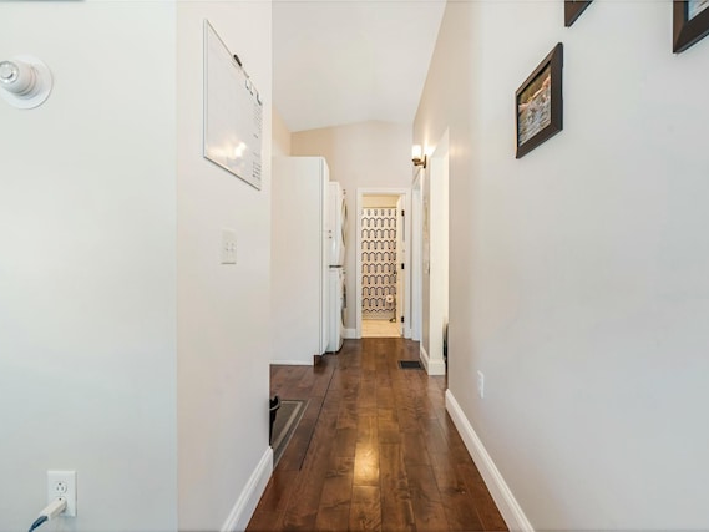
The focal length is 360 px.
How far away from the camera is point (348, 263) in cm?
488

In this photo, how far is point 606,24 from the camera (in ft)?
2.75

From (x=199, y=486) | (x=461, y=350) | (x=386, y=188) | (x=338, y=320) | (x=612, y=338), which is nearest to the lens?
(x=612, y=338)

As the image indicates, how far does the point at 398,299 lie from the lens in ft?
19.6

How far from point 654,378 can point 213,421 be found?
1146 millimetres

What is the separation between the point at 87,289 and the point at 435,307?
8.87 ft

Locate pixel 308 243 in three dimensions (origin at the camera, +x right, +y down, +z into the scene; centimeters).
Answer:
(-46, -23, 367)

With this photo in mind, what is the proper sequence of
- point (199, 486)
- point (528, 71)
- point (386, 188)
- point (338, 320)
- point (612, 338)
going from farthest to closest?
1. point (386, 188)
2. point (338, 320)
3. point (528, 71)
4. point (199, 486)
5. point (612, 338)

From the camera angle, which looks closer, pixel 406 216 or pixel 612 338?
pixel 612 338

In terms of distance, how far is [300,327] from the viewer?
3.67 metres

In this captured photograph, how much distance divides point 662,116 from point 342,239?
3.83 m

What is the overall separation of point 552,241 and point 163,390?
3.82 ft

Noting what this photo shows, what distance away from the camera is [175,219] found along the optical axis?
0.93 m

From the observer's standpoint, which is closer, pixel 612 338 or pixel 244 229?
pixel 612 338

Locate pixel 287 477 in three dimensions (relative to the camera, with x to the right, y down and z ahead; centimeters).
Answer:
(-31, 98, 169)

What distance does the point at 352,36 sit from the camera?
308 cm

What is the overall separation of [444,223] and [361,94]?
1937mm

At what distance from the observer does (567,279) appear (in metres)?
1.01

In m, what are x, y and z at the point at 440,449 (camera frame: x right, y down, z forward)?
(0.46, 0.98, 1.93)

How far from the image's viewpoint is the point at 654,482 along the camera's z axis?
27.0 inches

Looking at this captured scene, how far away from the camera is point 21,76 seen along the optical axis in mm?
920

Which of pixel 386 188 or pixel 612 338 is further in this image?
pixel 386 188

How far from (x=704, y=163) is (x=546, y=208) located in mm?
553
